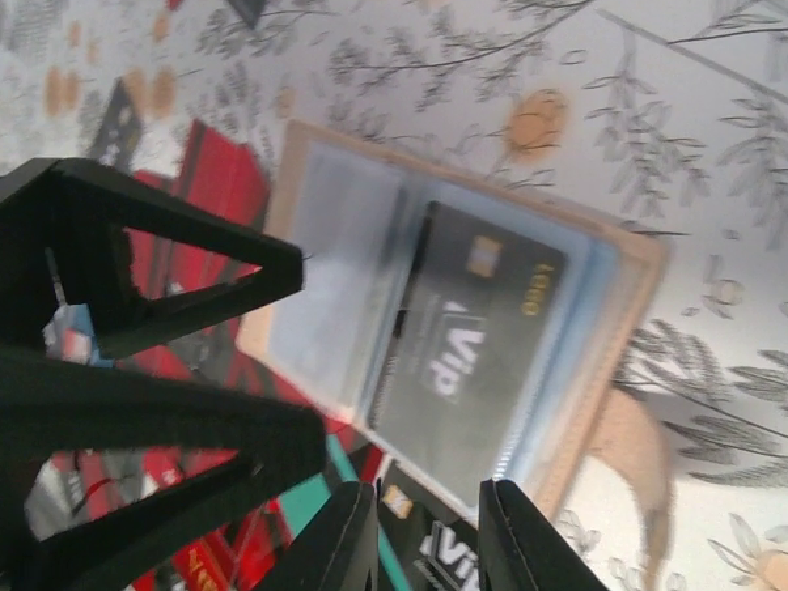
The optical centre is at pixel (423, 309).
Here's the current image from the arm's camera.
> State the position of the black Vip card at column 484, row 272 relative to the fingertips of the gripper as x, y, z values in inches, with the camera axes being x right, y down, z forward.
(0.6, -1.8, 2.9)
